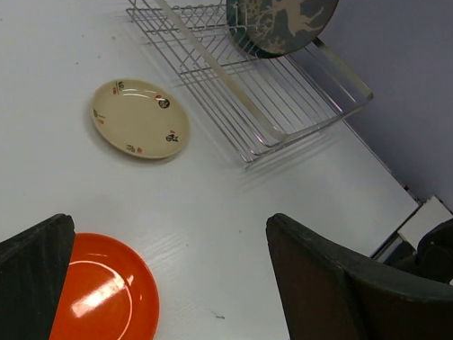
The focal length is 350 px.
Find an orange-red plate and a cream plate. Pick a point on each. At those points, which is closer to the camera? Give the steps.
Orange-red plate: pixel (108, 308), depth ~ 36.6 cm
Cream plate: pixel (137, 115), depth ~ 52.9 cm
Compare the depths: 36.6 < 52.9
Answer: orange-red plate
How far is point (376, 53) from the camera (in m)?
0.73
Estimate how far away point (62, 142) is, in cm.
45.7
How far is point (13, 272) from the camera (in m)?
0.10
